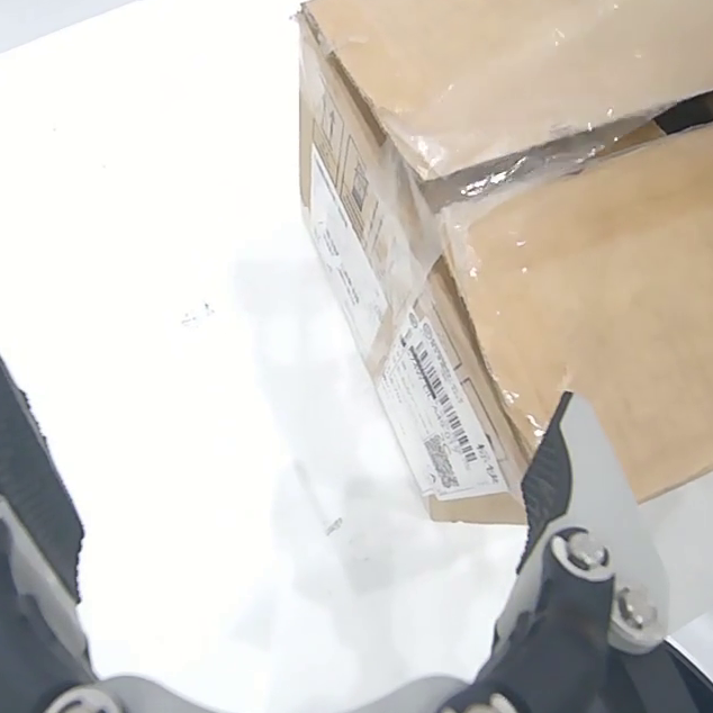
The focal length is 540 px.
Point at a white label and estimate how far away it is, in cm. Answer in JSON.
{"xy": [445, 445], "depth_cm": 25.5}
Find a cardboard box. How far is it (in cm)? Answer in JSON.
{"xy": [480, 99], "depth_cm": 21.6}
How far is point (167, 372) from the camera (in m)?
0.362
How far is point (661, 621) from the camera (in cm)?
7.7
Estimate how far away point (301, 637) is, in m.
0.320
